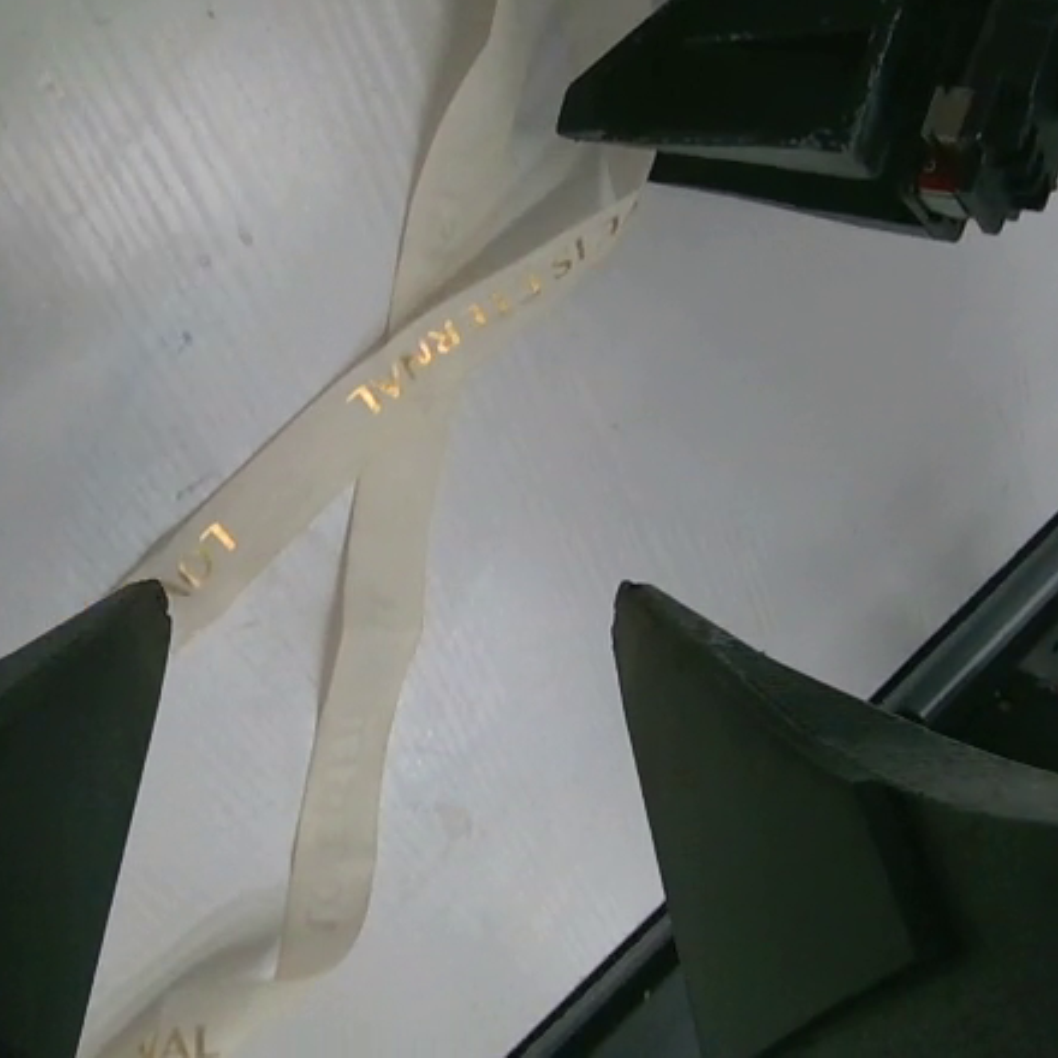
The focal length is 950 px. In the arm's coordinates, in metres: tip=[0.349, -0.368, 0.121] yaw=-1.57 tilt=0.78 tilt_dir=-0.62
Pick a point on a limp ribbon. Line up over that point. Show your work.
Limp ribbon: at (400, 378)
Where the gripper would land: (186, 466)
Error right in the image ≈ 0.061 m
Error up in the image ≈ 0.017 m
Image right, in the arm's axes = (cos(yaw), sin(yaw)) = (cos(-1.57), sin(-1.57)) = (0.001, -1.000)
Image up, in the arm's axes = (-sin(yaw), cos(yaw)) = (1.000, 0.001)
Move = error right × image right + error up × image up = 0.061 × (0.001, -1.000) + 0.017 × (1.000, 0.001) = (0.017, -0.061) m
Goal = tip + move = (0.349, -0.368) + (0.017, -0.061) = (0.366, -0.429) m
Length of the move = √(0.017² + (-0.061)²) = 0.063 m
Already lined up (within 0.02 m)? 0.063 ≥ 0.02, so no
